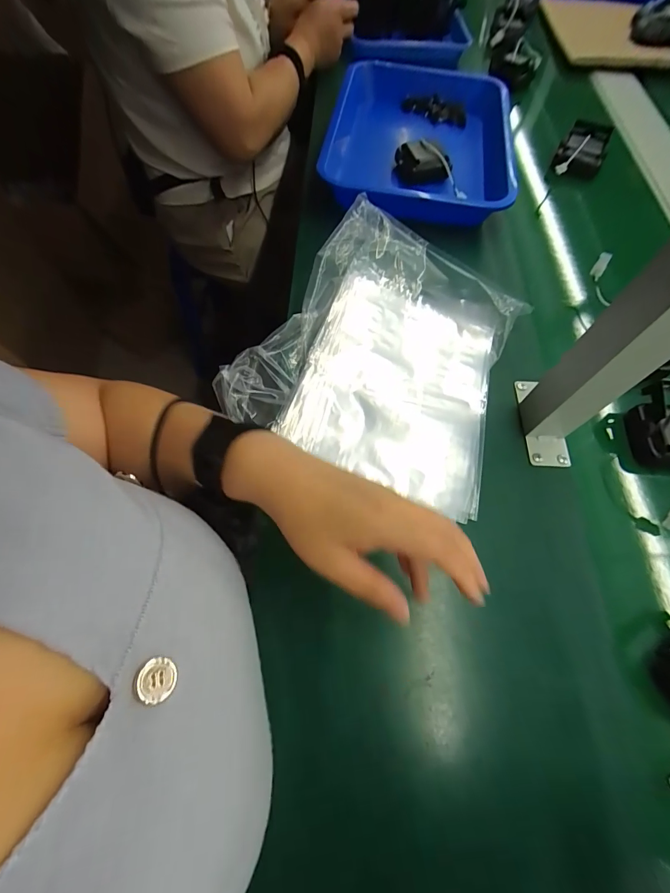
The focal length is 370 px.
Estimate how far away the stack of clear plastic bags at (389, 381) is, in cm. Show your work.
Edges: (212, 382), (478, 505)
Real span ~ 31.6 cm
Span in the image = sqrt((478 - 212)**2 + (505 - 382)**2) = 293 px
Distance = focal length * real span / span in the image = 370 * 31.6 / 293 = 39.9 cm
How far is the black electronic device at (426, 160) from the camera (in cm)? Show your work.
Edges: (394, 164), (451, 165)
Real span ~ 8.9 cm
Span in the image = sqrt((451 - 394)**2 + (165 - 164)**2) = 57 px
Distance = focal length * real span / span in the image = 370 * 8.9 / 57 = 57.8 cm
